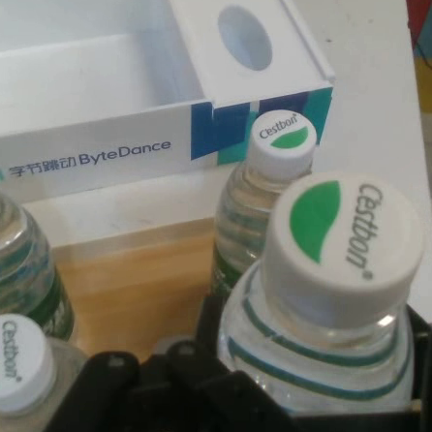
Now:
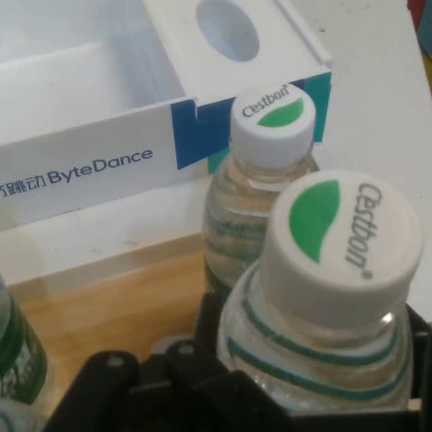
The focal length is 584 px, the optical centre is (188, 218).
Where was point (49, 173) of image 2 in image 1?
[80, 156]
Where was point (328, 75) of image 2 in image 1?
[330, 89]
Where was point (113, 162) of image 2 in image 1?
[136, 149]
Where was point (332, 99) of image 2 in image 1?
[333, 107]
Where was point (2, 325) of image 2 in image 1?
[49, 284]
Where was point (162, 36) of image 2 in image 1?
[186, 40]
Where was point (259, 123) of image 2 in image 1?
[272, 144]
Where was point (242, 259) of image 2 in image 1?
[247, 245]
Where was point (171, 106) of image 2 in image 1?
[192, 106]
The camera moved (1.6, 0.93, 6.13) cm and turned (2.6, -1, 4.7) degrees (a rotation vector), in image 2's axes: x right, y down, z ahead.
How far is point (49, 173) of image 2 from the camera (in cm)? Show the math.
In image 1: (80, 156)
Lens distortion: small
Corrected for the turn = (80, 156) rotated by (-2.6, 1, -4.7) degrees = (87, 191)
Shift in x = 87 − 49 = 38 px
Pixels from centre = 87 − 188 = -101 px
Depth = (focal length × move right − pixels from centre × move ahead) / shift = (584 × 1.6 − (-101) × 6.13) / 38 = (934.4 − (-619.13)) / 38 = 1553.53 / 38 = 40.9 cm
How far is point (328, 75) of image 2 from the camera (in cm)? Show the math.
In image 1: (330, 89)
Lens distortion: small
Corrected for the turn = (330, 89) rotated by (-2.6, 1, -4.7) degrees = (330, 105)
Shift in y = 105 − 75 = 30 px
Pixels from centre = 105 − 218 = -113 px
Depth = (focal length × move down − pixels from centre × move ahead) / shift = (584 × 0.93 − (-113) × 6.13) / 30 = (543.12 − (-692.69)) / 30 = 1235.81 / 30 = 41.2 cm
